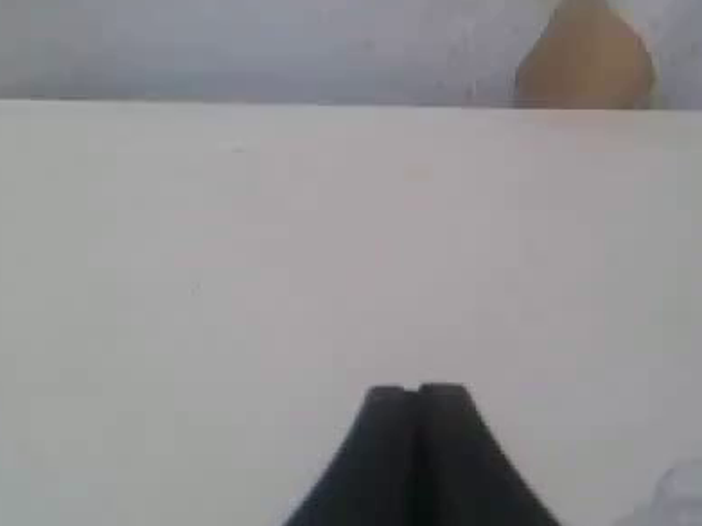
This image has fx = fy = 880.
distance from camera to pixel x=268, y=78 (m) = 0.80
pixel x=557, y=410 compared to pixel x=568, y=277, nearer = pixel x=557, y=410
foreground pick, pixel x=27, y=451 vs pixel x=130, y=291 = pixel x=27, y=451
camera-to-pixel x=379, y=383 distance (m) = 0.43
